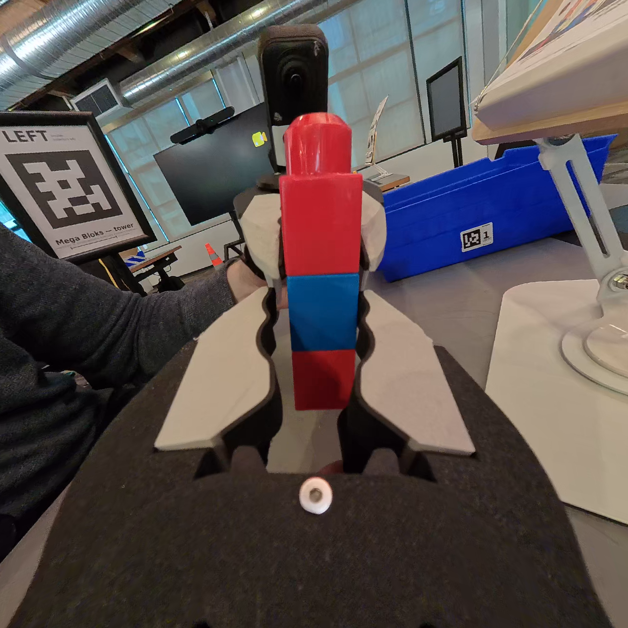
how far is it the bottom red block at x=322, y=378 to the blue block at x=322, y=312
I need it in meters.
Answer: 0.036
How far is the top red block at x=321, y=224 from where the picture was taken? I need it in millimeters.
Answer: 103
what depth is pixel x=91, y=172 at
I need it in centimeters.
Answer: 64.6
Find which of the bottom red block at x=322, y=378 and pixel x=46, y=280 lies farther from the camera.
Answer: pixel x=46, y=280
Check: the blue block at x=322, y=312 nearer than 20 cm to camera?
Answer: yep
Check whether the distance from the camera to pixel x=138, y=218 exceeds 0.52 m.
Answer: yep
